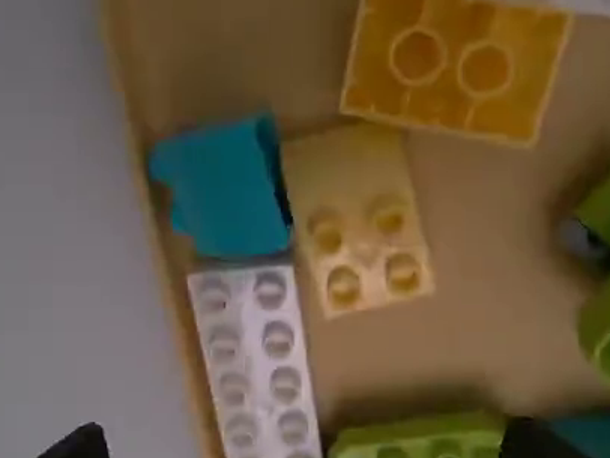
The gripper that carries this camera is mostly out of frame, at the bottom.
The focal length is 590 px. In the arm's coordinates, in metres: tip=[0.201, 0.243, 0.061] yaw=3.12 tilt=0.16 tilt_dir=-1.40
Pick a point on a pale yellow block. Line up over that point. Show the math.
Pale yellow block: at (356, 218)
Where the gripper would land: (315, 293)
Error right in the image ~ 0.012 m
Error up in the image ~ 0.020 m
Image right, in the arm's axes = (cos(yaw), sin(yaw)) = (cos(3.12), sin(3.12)) = (-1.000, 0.022)
Image up, in the arm's axes = (-sin(yaw), cos(yaw)) = (-0.022, -1.000)
Move = error right * image right + error up * image up = 0.012 * (-1.000, 0.022) + 0.020 * (-0.022, -1.000) = (-0.012, -0.020) m
Goal = tip + move = (0.201, 0.243) + (-0.012, -0.020) = (0.189, 0.223) m
Length of the move = sqrt((-0.012)**2 + (-0.020)**2) = 0.023 m
Already lined up (within 0.02 m)? 0.023 >= 0.02, so no
